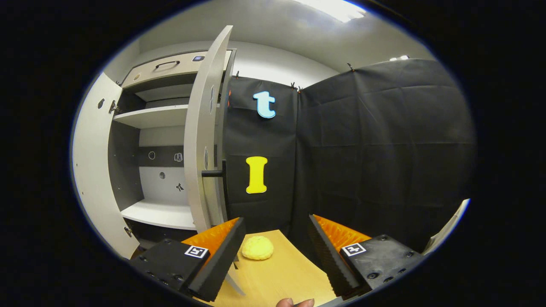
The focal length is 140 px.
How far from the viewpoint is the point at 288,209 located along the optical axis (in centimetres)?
121.5

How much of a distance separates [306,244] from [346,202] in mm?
666

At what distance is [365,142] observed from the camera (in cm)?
65.5

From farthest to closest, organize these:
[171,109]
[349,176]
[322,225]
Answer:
[349,176] > [171,109] > [322,225]

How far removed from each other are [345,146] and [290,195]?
2.396 feet

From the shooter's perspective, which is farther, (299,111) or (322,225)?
(299,111)

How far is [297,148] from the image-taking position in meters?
1.255

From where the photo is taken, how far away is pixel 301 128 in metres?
1.227

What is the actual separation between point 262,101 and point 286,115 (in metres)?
0.280

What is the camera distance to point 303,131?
1194mm

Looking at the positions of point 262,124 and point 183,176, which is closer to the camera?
point 183,176

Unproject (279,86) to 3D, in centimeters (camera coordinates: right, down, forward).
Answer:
(5.9, -83.8, 126.0)

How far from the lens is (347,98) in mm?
762

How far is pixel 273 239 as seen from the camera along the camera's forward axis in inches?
29.95

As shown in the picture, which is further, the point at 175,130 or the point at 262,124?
the point at 262,124

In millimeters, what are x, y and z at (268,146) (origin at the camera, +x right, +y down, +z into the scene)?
(-43, -104, 1162)

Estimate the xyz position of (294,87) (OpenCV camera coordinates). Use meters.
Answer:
(0.240, -0.880, 1.340)

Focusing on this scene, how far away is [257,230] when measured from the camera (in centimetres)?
108.3

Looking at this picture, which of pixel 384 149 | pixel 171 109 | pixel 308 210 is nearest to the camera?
pixel 171 109

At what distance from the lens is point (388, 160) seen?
518 mm

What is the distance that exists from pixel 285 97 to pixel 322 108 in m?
0.456

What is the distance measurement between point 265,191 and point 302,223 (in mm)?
487

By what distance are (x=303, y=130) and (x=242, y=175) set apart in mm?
695
